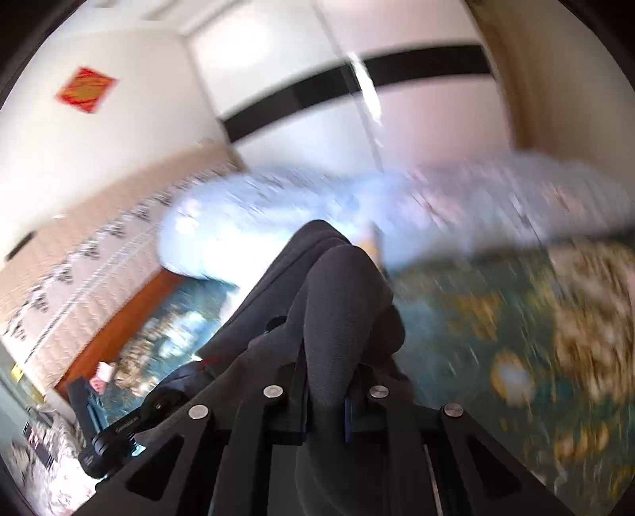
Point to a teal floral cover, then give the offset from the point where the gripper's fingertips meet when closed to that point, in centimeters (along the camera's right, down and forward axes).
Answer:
(495, 337), offset (28.3, 6.2, 18.3)

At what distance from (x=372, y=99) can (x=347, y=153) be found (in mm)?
408

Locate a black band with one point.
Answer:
(397,67)

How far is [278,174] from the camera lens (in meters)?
1.14

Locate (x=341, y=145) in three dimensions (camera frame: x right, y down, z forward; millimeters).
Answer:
(134, -852, 1414)

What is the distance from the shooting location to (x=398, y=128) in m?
1.25

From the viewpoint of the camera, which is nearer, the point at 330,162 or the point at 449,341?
the point at 449,341

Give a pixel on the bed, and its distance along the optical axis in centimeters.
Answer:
(476, 198), 57.2 centimeters

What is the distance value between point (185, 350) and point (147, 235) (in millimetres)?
639

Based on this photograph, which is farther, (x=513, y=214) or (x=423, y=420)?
(x=513, y=214)

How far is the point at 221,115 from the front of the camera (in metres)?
1.42

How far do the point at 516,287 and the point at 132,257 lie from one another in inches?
50.47

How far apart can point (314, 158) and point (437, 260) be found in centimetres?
128.3

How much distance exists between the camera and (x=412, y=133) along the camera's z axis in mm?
1249

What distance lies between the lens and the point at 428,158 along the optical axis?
4.313 feet

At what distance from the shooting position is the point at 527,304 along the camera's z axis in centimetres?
32.5

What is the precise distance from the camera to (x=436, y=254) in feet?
1.70

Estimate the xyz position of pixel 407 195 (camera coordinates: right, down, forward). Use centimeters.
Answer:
(29.8, -28.1, 77.1)

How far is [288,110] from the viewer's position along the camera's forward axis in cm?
133.6
